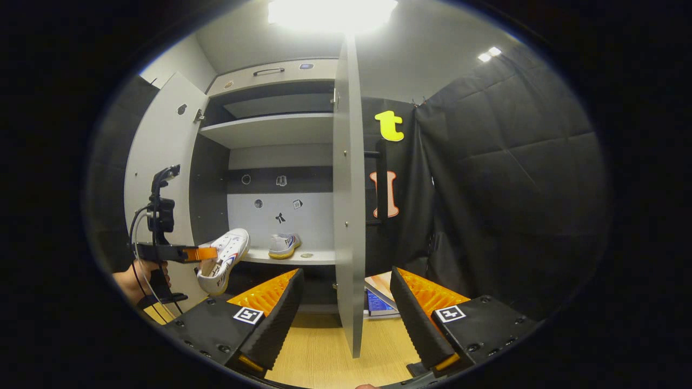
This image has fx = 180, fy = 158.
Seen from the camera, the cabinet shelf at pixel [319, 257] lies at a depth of 18 inches.
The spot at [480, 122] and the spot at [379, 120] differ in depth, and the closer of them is the spot at [480, 122].
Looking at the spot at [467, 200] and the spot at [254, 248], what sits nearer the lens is the spot at [254, 248].
